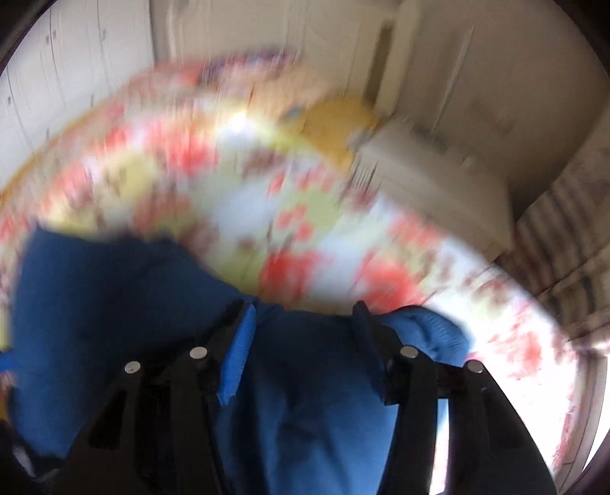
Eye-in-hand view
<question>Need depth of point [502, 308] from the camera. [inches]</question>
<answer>The depth is 7.9 inches.</answer>
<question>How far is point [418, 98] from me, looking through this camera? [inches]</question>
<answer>The depth is 26.4 inches.</answer>
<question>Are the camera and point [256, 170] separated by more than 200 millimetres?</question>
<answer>yes</answer>
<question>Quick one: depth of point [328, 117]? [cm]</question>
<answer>65.0 centimetres or so.</answer>
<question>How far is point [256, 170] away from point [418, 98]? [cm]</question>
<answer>It comes to 78.7 centimetres.</answer>
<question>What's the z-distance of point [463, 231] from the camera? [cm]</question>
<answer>56.3 centimetres from the camera.</answer>
